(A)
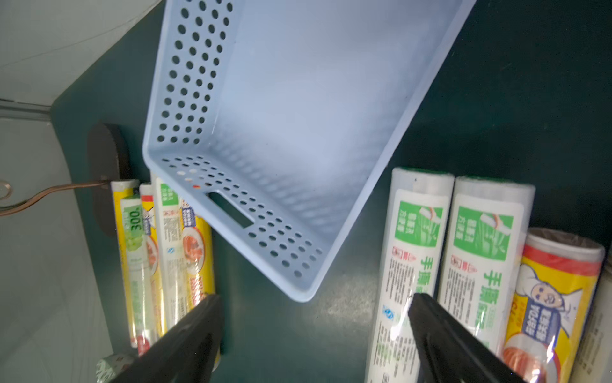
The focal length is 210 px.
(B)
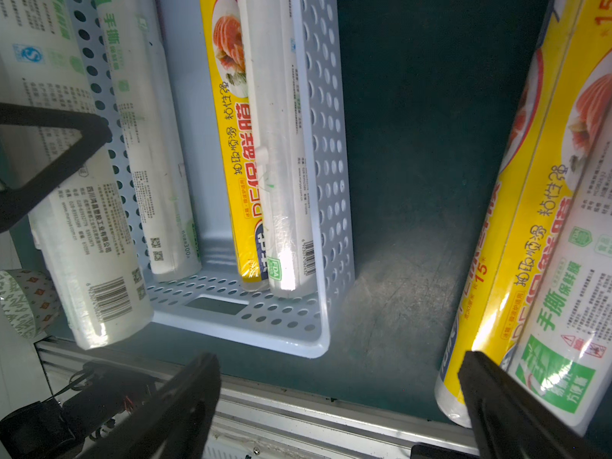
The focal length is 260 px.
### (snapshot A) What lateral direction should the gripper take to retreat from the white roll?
left

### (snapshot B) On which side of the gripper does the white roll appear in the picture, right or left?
left

